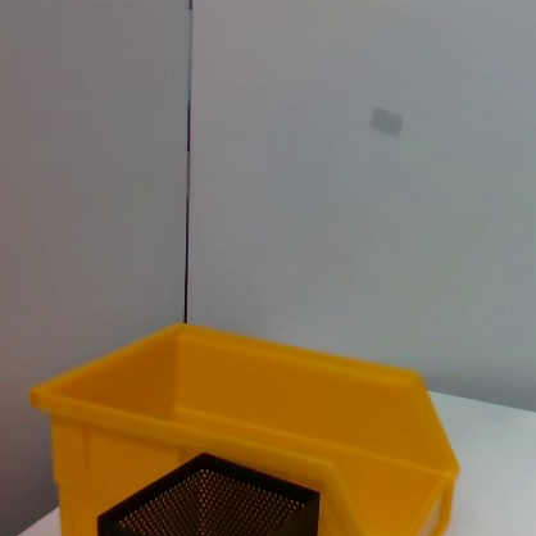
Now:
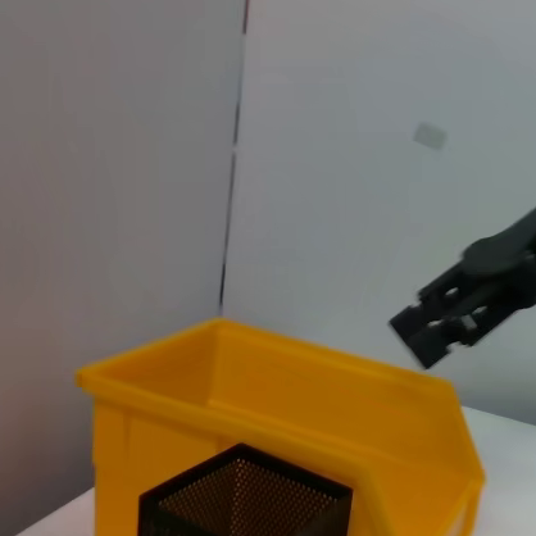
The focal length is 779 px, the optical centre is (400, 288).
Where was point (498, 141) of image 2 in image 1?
[455, 124]
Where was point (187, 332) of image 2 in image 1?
[146, 340]
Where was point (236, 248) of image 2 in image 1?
[197, 247]
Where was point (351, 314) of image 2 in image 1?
[319, 308]
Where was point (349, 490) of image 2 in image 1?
[316, 494]
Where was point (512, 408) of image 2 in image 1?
[486, 391]
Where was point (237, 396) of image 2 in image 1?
[203, 402]
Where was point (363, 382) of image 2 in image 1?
[329, 379]
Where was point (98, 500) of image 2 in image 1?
[63, 519]
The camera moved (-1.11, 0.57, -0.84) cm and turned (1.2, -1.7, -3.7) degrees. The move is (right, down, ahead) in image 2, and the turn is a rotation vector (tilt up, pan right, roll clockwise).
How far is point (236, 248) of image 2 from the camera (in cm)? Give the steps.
In image 1: (197, 247)
Lens distortion: small
Without the rotation = (197, 247) rotated by (-1.2, 1.7, 3.7) degrees = (224, 251)
Shift in x = 224 - 236 = -12 px
Pixels from centre = 224 - 400 = -176 px
Depth = (focal length · move right - pixels from centre · move ahead) / shift = (779 · (-1.11) - (-176) · (-0.84)) / (-12) = (-864.69 - 147.84) / (-12) = -1012.53 / (-12) = 84.4 cm
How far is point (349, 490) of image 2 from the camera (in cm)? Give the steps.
In image 1: (316, 494)
Lens distortion: small
Without the rotation = (316, 494) rotated by (-1.2, 1.7, 3.7) degrees = (325, 506)
Shift in x = 325 - 349 = -24 px
Pixels from centre = 325 - 400 = -75 px
Depth = (focal length · move right - pixels from centre · move ahead) / shift = (779 · (-1.11) - (-75) · (-0.84)) / (-24) = (-864.69 - 63) / (-24) = -927.69 / (-24) = 38.7 cm
